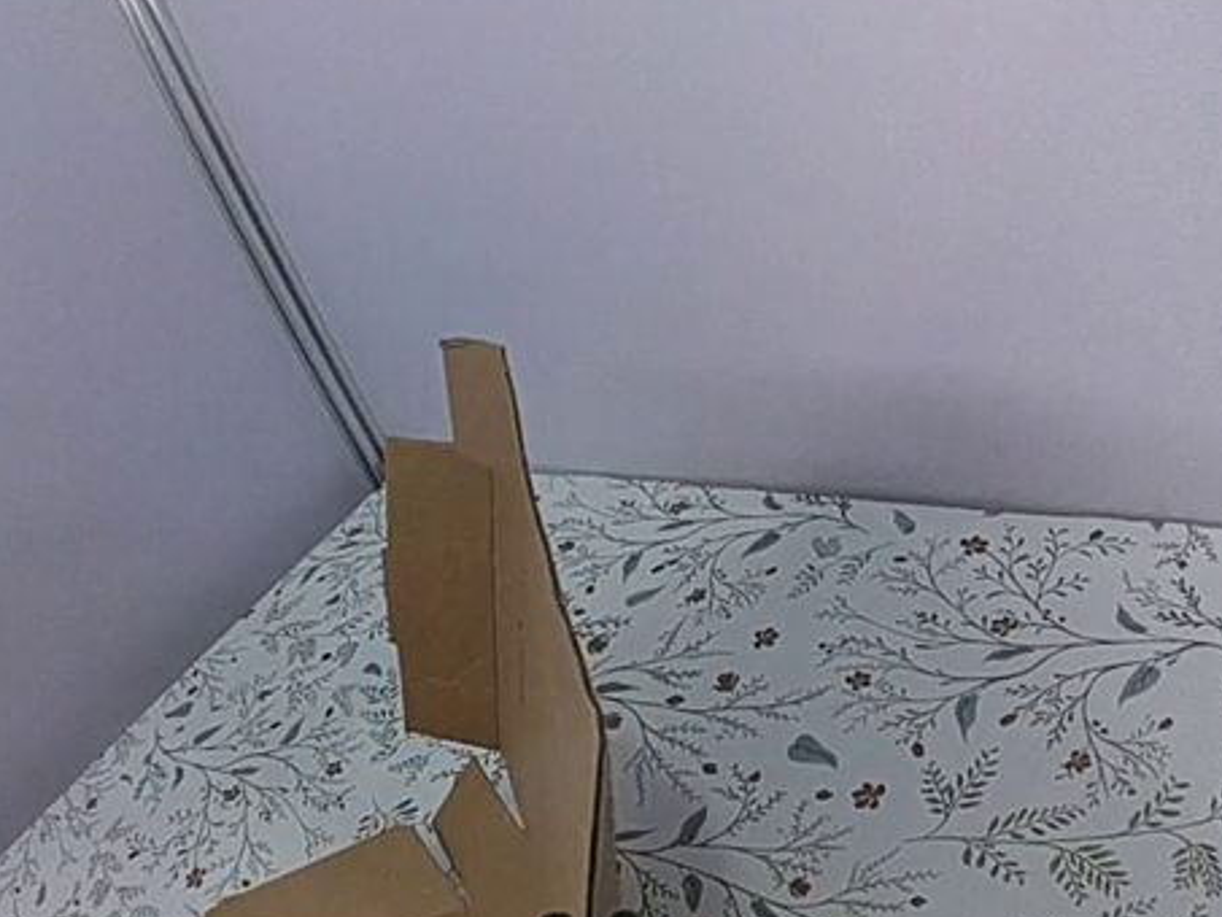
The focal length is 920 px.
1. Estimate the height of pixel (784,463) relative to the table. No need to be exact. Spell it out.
One inch.
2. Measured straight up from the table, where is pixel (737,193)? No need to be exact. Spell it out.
Nine inches.
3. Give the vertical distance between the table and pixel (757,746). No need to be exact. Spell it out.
Zero inches.
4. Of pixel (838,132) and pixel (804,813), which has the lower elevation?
Pixel (804,813).
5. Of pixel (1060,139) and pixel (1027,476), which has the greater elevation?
Pixel (1060,139).
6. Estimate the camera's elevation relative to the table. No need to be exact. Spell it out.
Fifteen inches.
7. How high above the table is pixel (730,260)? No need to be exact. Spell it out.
Seven inches.
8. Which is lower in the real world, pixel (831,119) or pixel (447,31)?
Pixel (831,119).
